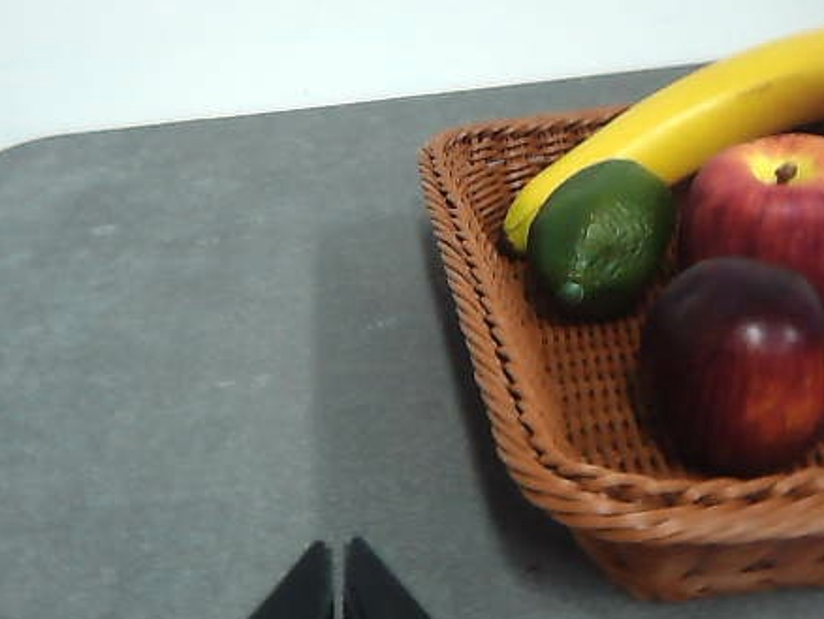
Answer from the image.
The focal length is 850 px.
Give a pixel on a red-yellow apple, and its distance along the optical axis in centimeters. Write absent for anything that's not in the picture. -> [783, 211], 31 centimeters
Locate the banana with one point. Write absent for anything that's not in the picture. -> [740, 95]
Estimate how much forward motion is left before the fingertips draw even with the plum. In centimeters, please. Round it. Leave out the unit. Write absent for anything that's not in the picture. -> 13
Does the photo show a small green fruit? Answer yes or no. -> Yes.
